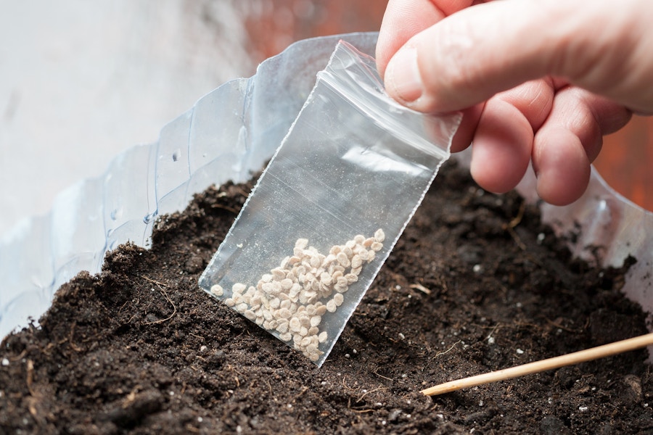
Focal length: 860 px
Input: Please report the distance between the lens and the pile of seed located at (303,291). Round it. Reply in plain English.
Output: It's roughly 0.19 m from the lens.
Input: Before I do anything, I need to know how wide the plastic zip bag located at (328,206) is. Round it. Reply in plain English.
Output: Probably around 0.03 m.
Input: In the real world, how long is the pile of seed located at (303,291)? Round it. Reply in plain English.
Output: Maybe 0.03 m.
